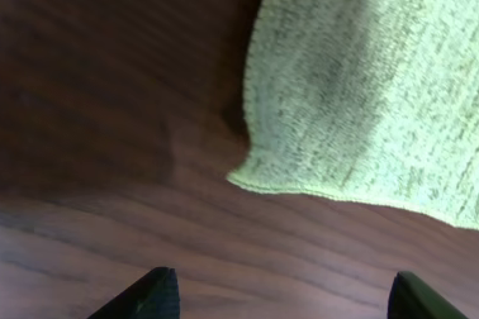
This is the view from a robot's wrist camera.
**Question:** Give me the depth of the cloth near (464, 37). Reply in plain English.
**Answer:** Looking through the camera, the cloth near (464, 37) is about 0.167 m away.

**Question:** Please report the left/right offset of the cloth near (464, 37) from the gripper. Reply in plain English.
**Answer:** The left/right gap between the gripper fingers and the cloth near (464, 37) measures 0.076 m to the right.

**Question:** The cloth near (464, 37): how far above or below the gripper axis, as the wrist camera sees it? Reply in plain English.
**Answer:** Relative to where the jaws point in the wrist view, the cloth near (464, 37) is 0.038 m up.

